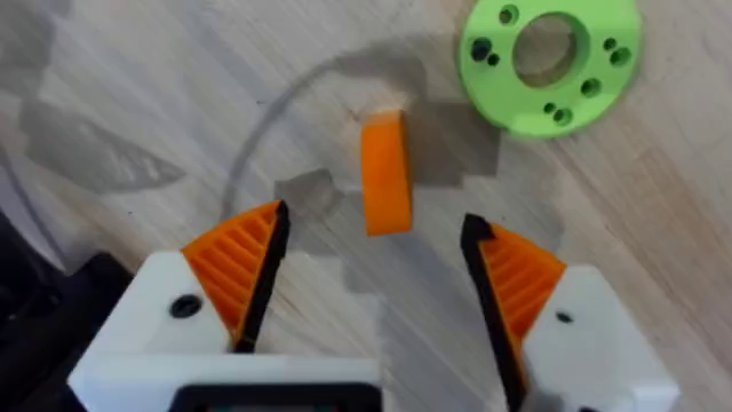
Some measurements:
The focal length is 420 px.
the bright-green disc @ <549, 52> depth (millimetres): 226
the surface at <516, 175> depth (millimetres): 252
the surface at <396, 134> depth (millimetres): 187
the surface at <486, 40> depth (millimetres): 213
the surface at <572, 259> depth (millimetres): 267
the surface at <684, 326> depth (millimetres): 276
